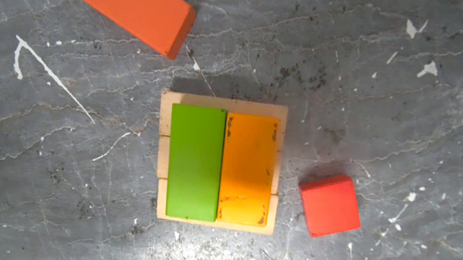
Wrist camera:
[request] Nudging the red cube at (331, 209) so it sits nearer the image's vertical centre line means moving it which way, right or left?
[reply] left
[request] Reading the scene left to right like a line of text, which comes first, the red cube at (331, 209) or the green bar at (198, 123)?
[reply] the green bar
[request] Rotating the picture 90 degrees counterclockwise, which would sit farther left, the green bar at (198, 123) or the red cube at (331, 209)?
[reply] the green bar
